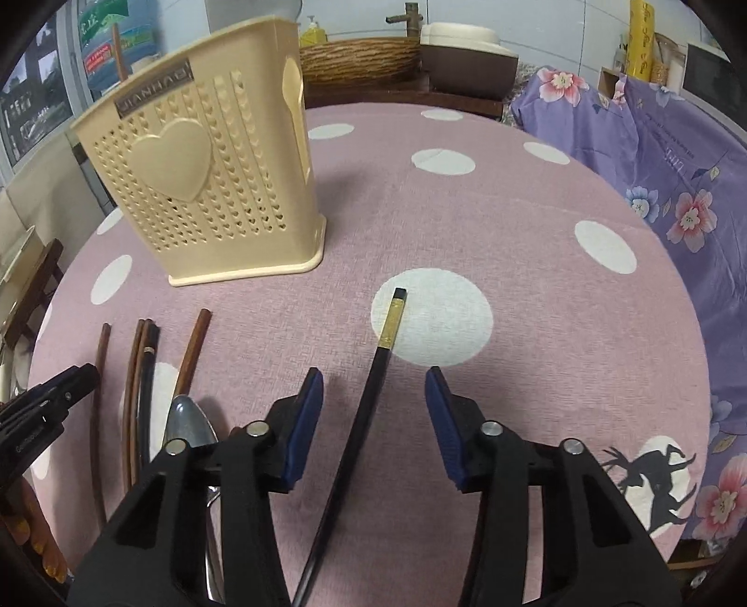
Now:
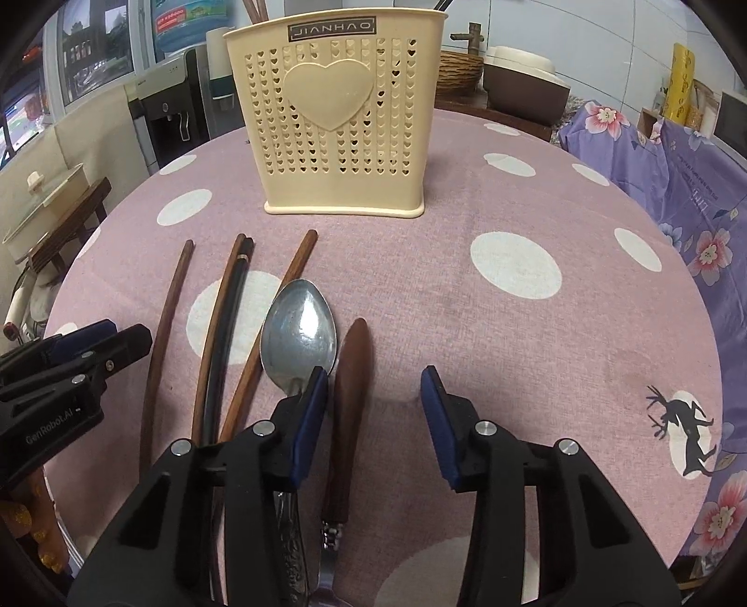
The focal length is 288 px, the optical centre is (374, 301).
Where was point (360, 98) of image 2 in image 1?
[204, 159]
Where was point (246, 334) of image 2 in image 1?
[157, 434]
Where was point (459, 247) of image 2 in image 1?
[355, 309]
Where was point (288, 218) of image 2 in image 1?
[189, 291]
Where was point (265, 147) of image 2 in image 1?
[144, 228]
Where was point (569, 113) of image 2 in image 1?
[521, 83]
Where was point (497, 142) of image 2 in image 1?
[432, 134]
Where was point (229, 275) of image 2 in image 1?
[139, 372]
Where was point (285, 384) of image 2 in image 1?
hidden
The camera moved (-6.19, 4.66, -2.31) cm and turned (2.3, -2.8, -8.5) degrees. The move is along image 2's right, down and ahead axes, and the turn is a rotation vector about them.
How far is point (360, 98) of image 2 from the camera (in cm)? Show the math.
Match in image 1: (204, 159)
Lens distortion: too large to triangulate
Depth ~ 14.6 cm
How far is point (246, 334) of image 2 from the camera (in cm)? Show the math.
Match in image 1: (157, 434)
Lens distortion: too large to triangulate
Depth ~ 14.6 cm
